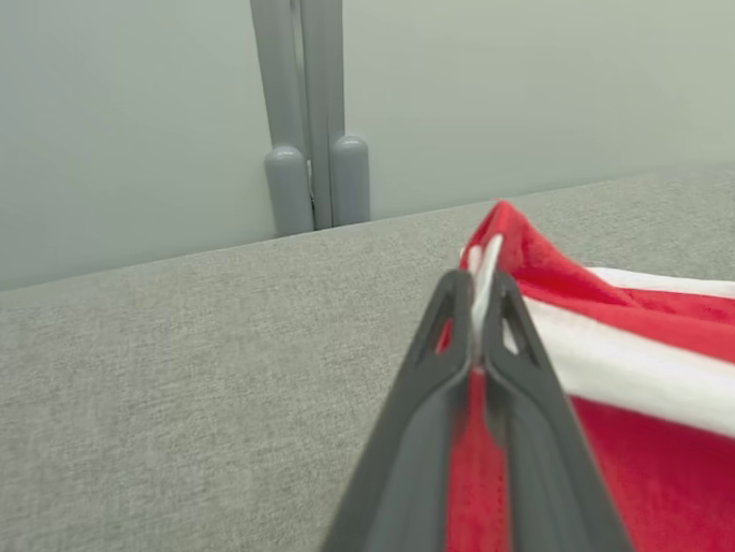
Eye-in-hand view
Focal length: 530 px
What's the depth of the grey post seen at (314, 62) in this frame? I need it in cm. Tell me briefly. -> The depth of the grey post seen at (314, 62) is 50.6 cm.
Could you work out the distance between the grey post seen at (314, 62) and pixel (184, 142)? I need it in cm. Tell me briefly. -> The estimated distance from pixel (184, 142) to the grey post seen at (314, 62) is 14.5 cm.
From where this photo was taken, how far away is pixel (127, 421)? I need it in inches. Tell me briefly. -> Seen from the camera, pixel (127, 421) lies at a depth of 8.1 in.
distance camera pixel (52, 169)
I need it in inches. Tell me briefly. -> Pixel (52, 169) sits 20.1 in from the camera.
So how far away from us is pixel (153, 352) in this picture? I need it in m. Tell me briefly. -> Pixel (153, 352) appears at a camera distance of 0.228 m.
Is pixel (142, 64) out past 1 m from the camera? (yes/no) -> no
